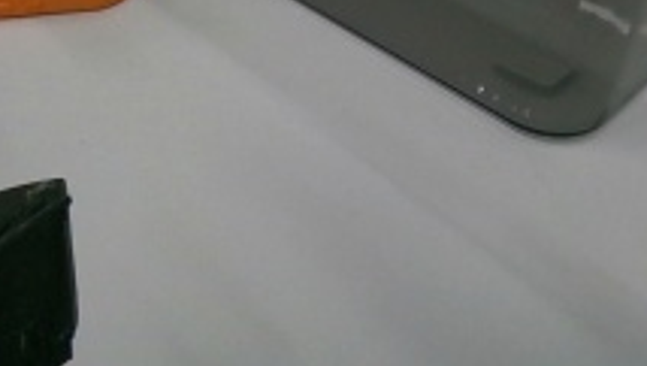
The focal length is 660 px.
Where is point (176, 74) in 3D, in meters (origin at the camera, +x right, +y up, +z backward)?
(-0.052, 0.039, -0.231)

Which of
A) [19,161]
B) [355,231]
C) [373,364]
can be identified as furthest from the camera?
[19,161]

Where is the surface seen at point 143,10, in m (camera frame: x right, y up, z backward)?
(-0.072, 0.069, -0.259)

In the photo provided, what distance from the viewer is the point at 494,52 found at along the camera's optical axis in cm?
19.2

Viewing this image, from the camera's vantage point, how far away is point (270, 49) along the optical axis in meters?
0.24

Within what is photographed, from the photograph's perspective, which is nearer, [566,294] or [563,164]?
[566,294]

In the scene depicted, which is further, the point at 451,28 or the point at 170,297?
the point at 451,28

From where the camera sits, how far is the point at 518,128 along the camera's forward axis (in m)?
0.20

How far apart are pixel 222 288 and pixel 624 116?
0.14 metres

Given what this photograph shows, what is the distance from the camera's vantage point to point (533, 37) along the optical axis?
0.18 m

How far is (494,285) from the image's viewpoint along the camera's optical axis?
169 millimetres

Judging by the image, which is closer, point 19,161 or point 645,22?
point 645,22

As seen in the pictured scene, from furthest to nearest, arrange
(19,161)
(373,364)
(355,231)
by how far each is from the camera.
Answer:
1. (19,161)
2. (355,231)
3. (373,364)

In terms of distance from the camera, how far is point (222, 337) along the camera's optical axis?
164 millimetres

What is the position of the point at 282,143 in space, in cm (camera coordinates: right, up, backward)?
(-1.3, 1.3, -20.6)

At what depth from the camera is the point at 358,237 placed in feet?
0.59

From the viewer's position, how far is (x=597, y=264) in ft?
0.56

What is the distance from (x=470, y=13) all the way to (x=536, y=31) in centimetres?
2.2

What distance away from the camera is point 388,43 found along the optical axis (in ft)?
0.74

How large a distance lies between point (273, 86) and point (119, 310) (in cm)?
9.2

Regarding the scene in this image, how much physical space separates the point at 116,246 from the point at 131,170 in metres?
0.03

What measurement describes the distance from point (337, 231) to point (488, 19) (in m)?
0.07
